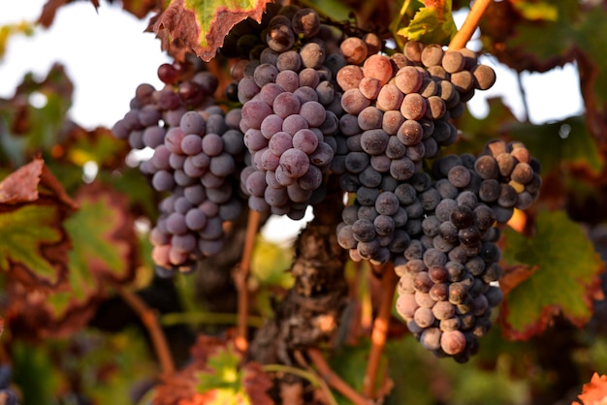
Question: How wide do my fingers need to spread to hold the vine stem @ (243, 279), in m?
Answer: roughly 0.009 metres

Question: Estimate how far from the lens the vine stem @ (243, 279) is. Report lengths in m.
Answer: roughly 0.658 metres

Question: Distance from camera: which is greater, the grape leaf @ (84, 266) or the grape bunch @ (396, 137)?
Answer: the grape leaf

